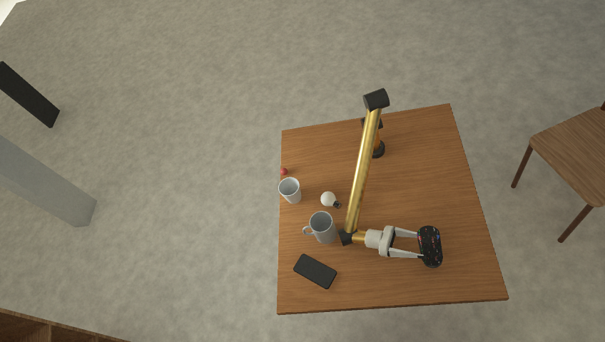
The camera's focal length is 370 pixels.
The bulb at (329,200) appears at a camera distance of 1.4 meters.
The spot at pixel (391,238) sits 1.3 meters from the camera.
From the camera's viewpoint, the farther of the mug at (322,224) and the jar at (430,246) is the mug.
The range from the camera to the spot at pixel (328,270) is 1.3 meters.
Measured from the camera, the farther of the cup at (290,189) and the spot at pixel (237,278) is the spot at pixel (237,278).
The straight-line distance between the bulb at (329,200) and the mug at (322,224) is 0.1 meters.
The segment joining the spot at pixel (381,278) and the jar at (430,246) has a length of 0.2 meters.
